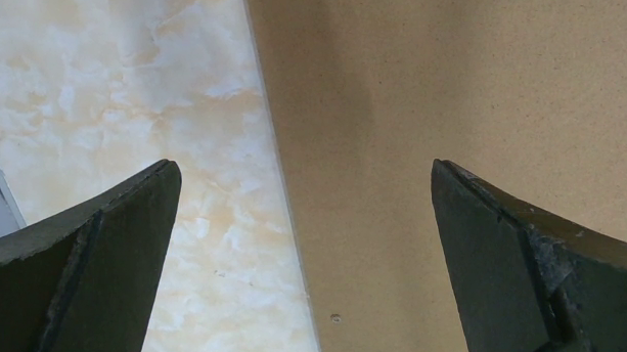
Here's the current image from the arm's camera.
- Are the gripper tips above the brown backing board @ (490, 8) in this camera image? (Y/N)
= N.
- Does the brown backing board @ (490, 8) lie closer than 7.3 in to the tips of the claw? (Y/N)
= Y.
